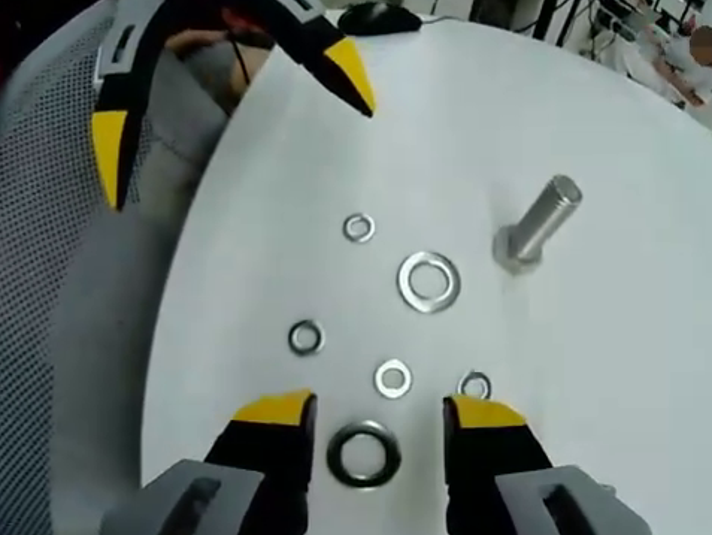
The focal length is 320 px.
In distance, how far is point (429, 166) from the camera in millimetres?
211

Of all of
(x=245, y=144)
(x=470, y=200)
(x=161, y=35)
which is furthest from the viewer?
(x=245, y=144)

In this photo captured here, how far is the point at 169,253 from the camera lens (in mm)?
196

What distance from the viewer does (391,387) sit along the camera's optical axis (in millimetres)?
149

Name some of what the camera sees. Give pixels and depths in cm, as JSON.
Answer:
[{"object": "large bolt", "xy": [538, 224], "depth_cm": 14.2}]

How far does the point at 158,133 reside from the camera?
18.0 cm

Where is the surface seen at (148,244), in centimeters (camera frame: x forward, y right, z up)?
(18.1, -14.0, 1.5)

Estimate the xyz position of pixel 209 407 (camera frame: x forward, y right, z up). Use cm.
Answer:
(14.3, -7.7, -7.4)

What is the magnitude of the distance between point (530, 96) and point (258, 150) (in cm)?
27.6

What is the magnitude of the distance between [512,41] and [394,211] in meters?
0.383

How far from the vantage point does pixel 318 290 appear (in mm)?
172

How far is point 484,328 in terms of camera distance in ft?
0.530

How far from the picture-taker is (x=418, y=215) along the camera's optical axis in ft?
0.632

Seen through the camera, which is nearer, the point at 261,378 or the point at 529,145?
the point at 261,378

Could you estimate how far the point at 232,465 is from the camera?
0.065 metres

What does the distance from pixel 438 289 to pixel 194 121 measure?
0.217 metres

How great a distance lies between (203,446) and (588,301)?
0.804ft
